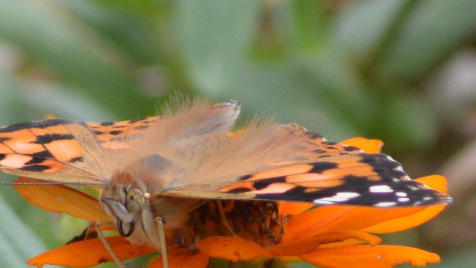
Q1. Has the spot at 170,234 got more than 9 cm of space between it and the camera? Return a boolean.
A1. true

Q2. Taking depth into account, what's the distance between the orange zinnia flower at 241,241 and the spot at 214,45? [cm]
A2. roughly 10.4 cm

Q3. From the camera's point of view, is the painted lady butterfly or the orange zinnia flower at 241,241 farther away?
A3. the painted lady butterfly

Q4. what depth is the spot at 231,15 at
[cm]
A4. roughly 24.3 cm

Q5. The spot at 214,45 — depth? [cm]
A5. roughly 23.8 cm

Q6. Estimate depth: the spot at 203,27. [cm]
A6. roughly 24.1 cm

